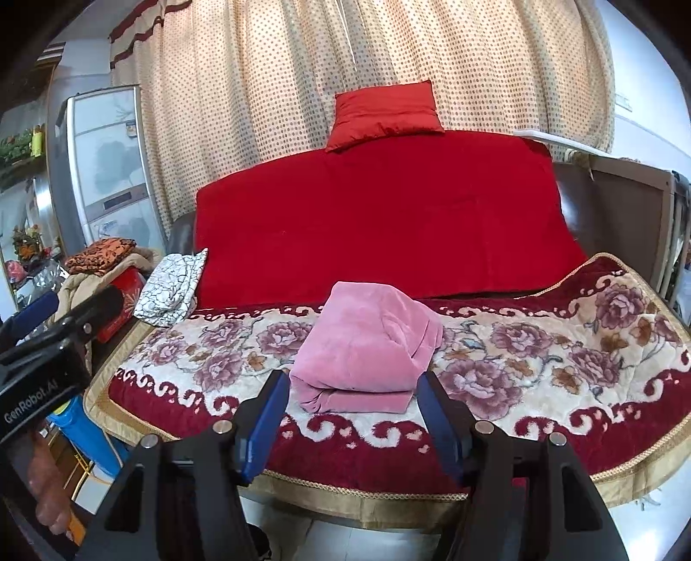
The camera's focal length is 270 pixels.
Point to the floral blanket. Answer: (518, 358)
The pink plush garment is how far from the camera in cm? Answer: The depth is 36.9 centimeters.
